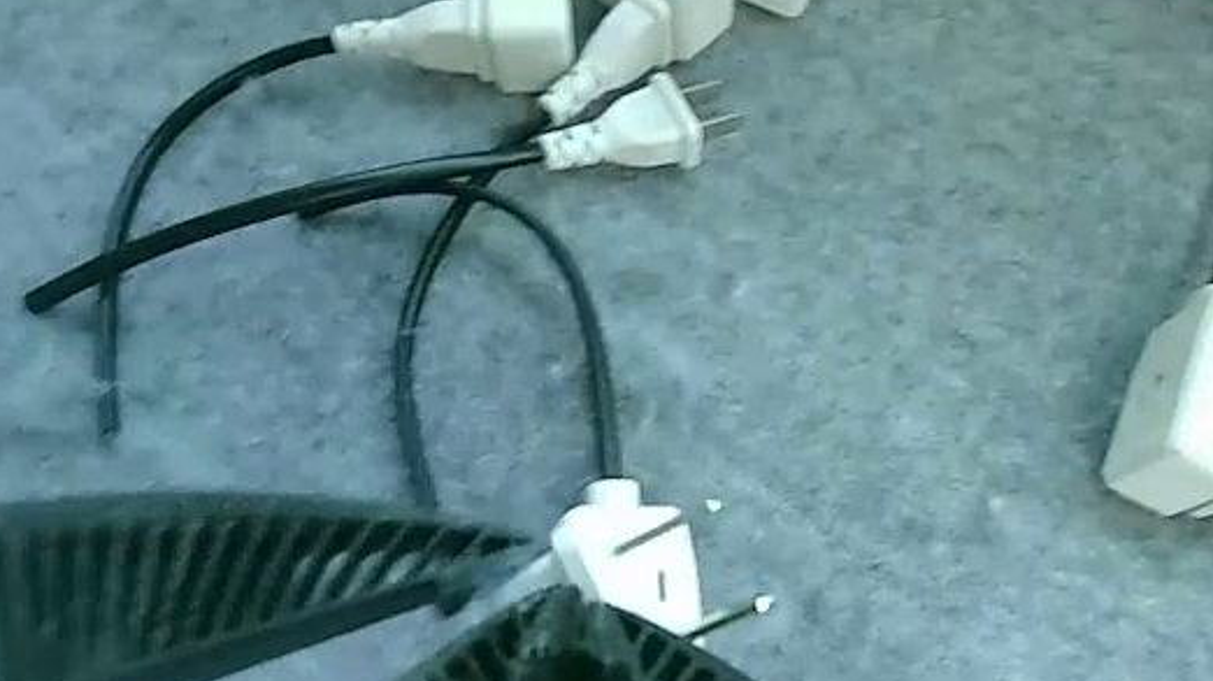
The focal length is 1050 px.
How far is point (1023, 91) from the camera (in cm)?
25.4
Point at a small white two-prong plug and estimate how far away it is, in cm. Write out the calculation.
Pixel: (654, 126)
Opposite edges: (639, 89), (640, 166)
Apparent size = sqrt((640 - 639)^2 + (166 - 89)^2) = 77 px
True size: about 1.6 cm
Distance = focal length * true size / apparent size = 1050 * 1.6 / 77 = 21.8 cm
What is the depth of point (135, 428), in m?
0.214
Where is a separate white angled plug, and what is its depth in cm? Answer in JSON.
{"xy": [1186, 456], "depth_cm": 20.9}
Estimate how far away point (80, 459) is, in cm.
21.1
